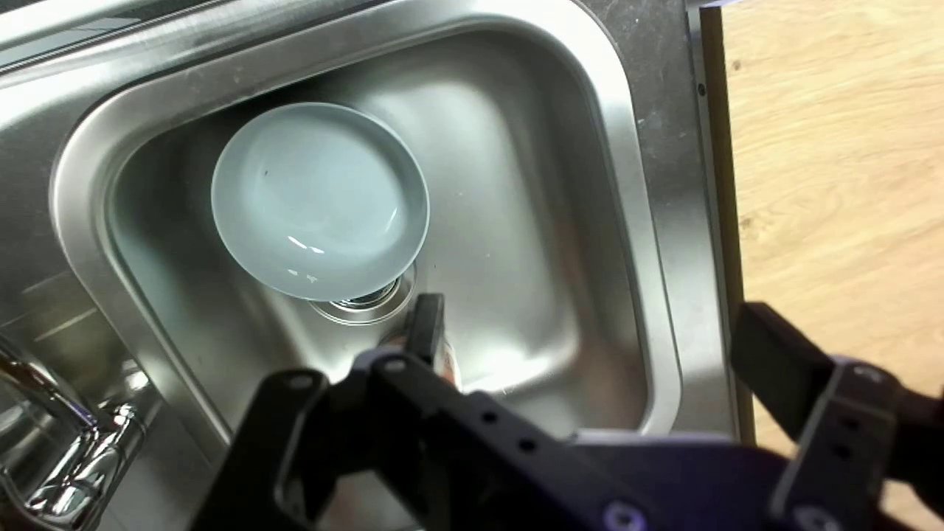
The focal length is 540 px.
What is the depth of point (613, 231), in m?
0.455
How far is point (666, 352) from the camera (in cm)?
48.1
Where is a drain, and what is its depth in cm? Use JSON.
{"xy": [391, 303], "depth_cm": 57.3}
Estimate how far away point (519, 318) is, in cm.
60.0
